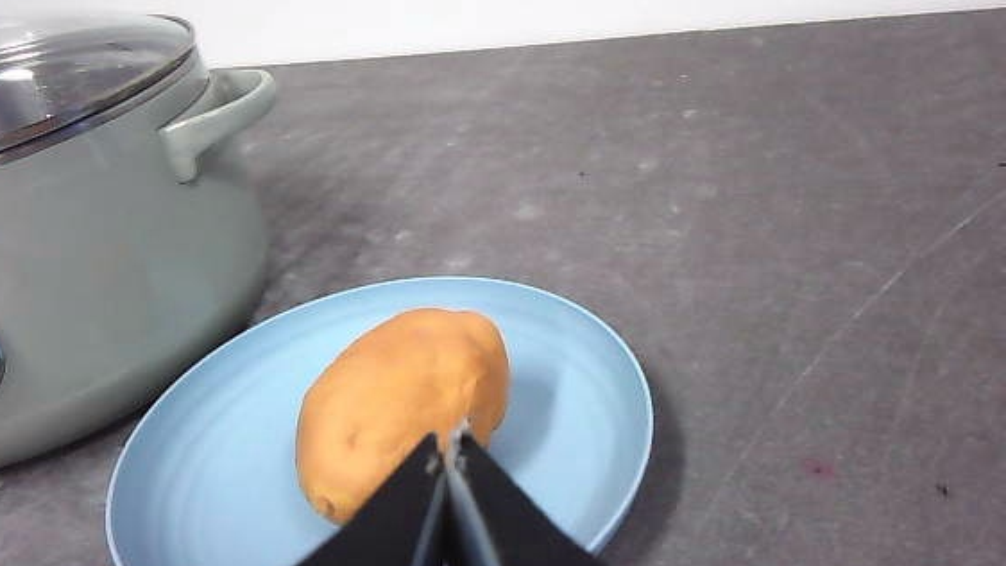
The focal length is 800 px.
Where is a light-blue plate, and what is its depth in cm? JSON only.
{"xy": [577, 391], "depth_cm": 32.4}
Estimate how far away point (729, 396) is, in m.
0.32
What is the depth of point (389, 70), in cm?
78.4
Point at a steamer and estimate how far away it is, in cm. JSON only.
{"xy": [59, 283], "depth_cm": 31.1}
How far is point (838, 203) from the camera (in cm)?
42.7
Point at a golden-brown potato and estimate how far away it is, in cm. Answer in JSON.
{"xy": [400, 411], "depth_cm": 26.3}
